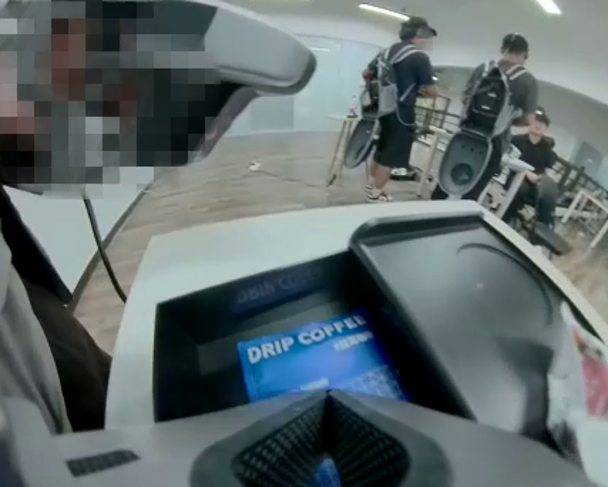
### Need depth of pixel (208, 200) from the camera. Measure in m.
Approx. 2.13 m

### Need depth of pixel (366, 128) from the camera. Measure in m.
Approx. 1.68 m

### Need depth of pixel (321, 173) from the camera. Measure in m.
Approx. 2.72 m

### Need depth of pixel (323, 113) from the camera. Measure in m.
Approx. 4.81 m

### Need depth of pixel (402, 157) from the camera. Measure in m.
Approx. 1.68 m

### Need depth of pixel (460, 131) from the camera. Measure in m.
Approx. 1.18 m

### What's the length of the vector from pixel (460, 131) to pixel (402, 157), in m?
Approx. 0.54 m

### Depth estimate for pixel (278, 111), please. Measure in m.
Approx. 4.69 m

